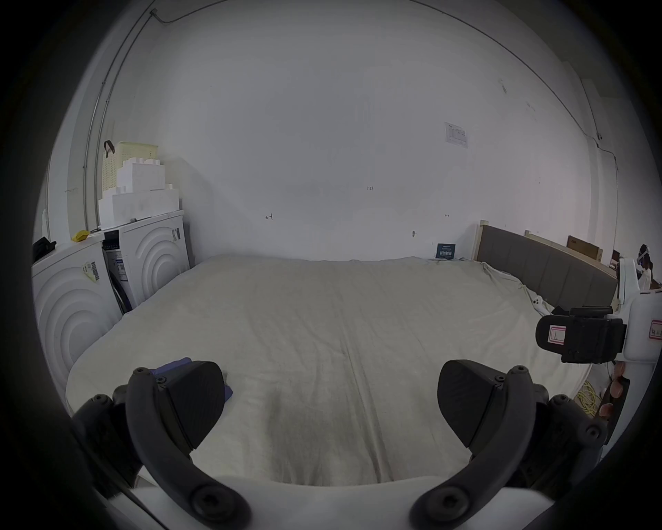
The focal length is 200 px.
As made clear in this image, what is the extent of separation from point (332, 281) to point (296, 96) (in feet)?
3.889

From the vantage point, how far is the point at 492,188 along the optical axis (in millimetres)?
1195

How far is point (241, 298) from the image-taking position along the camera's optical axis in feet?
2.332

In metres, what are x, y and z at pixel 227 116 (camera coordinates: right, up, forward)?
(-0.696, 1.004, 0.938)

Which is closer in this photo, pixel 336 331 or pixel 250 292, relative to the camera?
pixel 336 331

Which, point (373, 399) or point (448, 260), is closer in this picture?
point (373, 399)

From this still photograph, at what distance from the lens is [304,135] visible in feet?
3.429

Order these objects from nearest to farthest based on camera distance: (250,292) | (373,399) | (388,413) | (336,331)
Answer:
1. (388,413)
2. (373,399)
3. (336,331)
4. (250,292)

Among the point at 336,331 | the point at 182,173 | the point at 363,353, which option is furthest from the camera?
the point at 182,173

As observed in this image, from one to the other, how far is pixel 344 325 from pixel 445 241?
1174mm

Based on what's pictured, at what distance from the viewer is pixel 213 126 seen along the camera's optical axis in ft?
3.120

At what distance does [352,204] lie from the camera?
1.216 meters

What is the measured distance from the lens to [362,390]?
37.6 centimetres

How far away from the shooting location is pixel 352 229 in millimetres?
1270

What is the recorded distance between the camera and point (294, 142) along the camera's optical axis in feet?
3.468

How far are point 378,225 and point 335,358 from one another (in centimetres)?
99.5

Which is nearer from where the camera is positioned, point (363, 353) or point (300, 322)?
point (363, 353)

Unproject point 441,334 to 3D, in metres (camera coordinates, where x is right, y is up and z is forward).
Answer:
(0.355, -0.224, 0.545)

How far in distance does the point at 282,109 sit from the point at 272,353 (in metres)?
1.339

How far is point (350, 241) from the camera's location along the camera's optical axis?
1.293m

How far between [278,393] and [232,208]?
1.181 m

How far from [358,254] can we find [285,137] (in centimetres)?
91.5

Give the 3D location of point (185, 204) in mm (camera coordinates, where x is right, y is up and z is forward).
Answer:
(-1062, 447, 1120)
